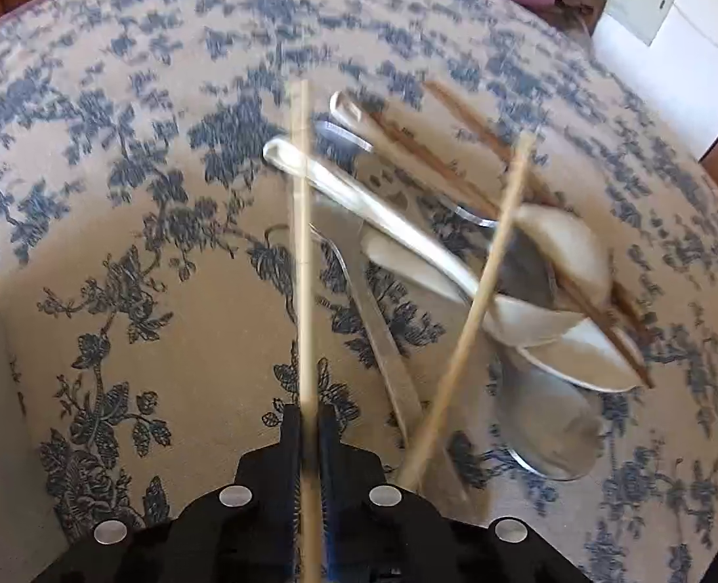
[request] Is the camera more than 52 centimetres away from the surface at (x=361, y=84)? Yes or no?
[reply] no
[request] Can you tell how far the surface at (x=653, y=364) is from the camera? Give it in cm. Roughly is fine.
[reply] Close to 17 centimetres.
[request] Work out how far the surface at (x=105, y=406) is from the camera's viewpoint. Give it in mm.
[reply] Looks like 121 millimetres.
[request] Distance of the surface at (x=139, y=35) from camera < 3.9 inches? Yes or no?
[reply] no
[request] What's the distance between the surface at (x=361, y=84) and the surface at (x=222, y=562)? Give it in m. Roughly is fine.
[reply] Just about 0.25 metres.
